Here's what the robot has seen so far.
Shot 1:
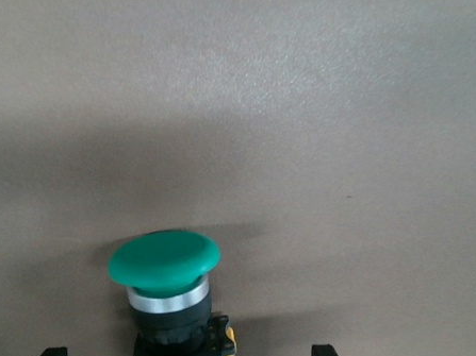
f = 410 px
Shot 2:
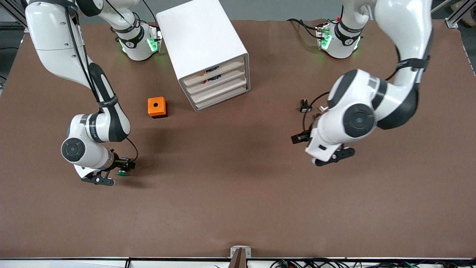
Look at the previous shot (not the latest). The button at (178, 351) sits 5.8 inches from the camera.
